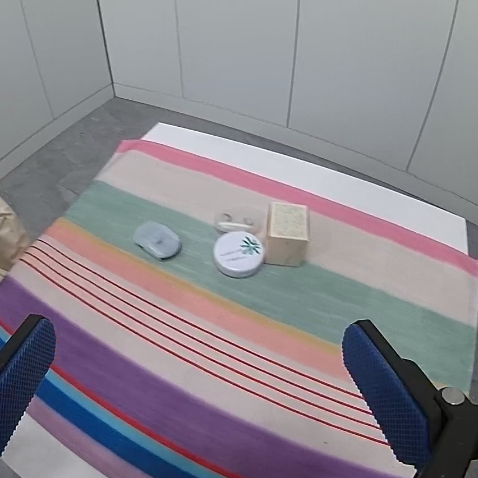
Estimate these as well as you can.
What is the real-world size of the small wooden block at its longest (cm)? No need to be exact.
It comes to about 7 centimetres.

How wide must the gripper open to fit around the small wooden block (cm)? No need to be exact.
Something like 4 centimetres.

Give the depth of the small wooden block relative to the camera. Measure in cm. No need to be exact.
I'd say 36 centimetres.

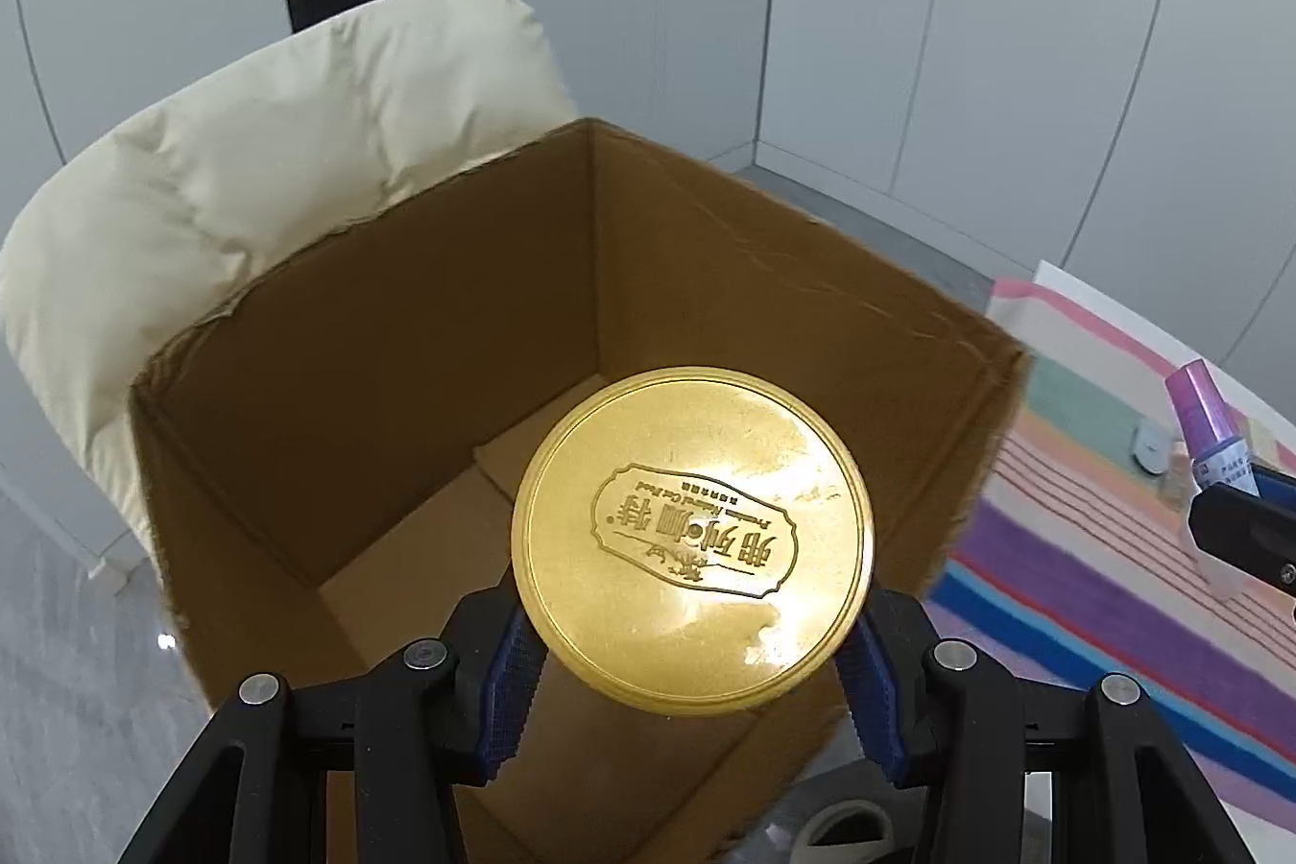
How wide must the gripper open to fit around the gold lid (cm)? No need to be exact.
Something like 6 centimetres.

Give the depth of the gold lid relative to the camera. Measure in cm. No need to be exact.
I'd say 9 centimetres.

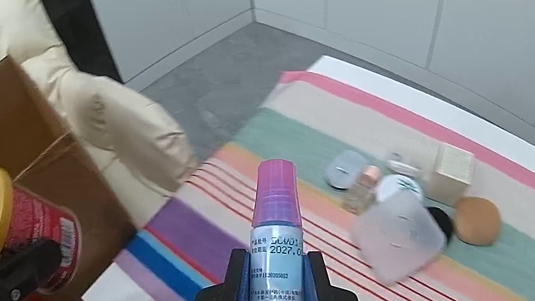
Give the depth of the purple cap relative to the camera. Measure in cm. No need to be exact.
I'd say 13 centimetres.

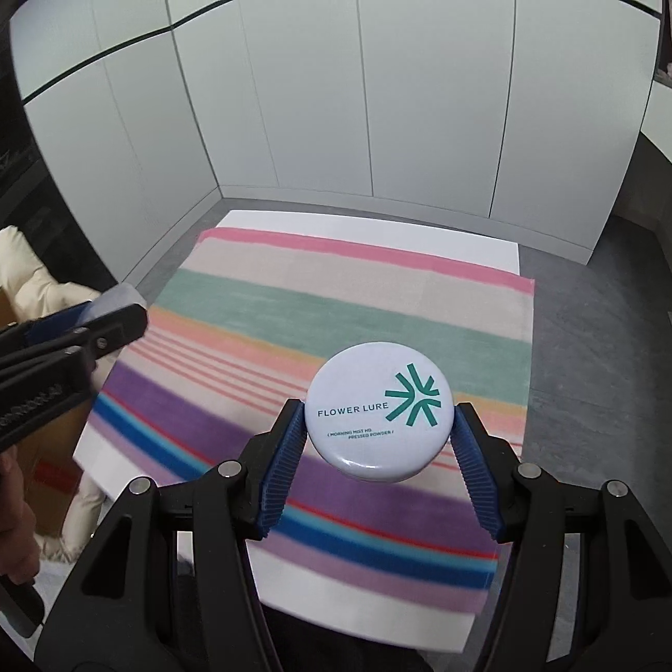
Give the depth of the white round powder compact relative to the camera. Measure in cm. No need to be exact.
I'd say 11 centimetres.

